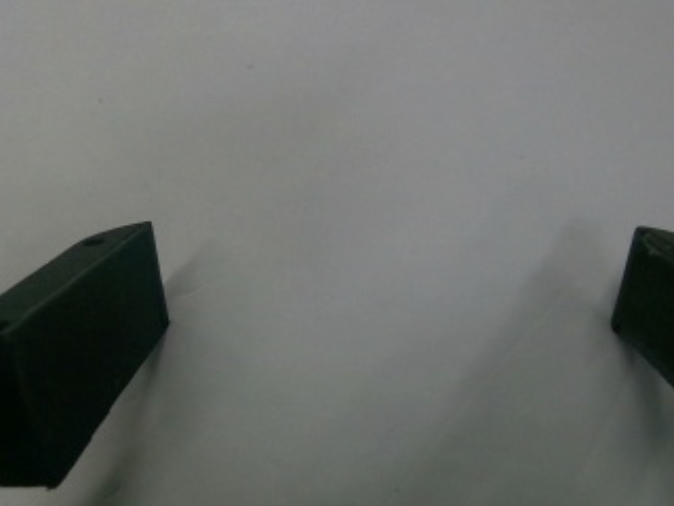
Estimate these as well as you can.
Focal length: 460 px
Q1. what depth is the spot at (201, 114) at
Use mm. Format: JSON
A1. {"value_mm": 121}

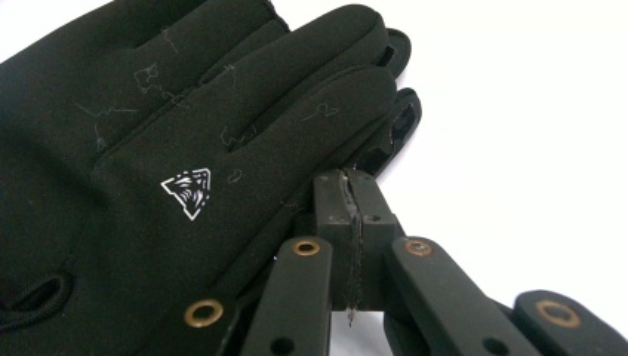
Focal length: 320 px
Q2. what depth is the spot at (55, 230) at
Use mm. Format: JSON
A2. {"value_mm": 106}

